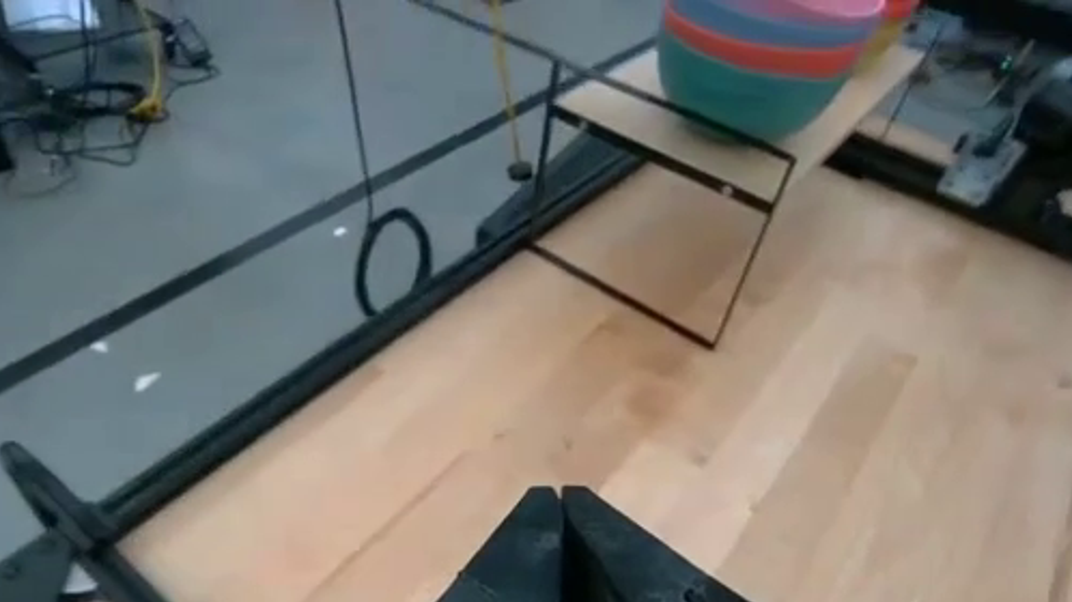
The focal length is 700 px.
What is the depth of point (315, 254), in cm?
190.7
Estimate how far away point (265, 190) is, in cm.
208.1
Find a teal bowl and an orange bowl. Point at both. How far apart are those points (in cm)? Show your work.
Teal bowl: pixel (763, 104), depth ~ 48.7 cm
Orange bowl: pixel (814, 63), depth ~ 46.1 cm
Difference in the image plane ~ 3.0 cm
Depth difference = 48.7 - 46.1 = 2.6 cm
Straight-line distance = sqrt(difference in the image plane**2 + depth difference**2) = sqrt(3.0**2 + 2.6**2) = 4.0 cm
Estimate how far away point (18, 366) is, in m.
1.559
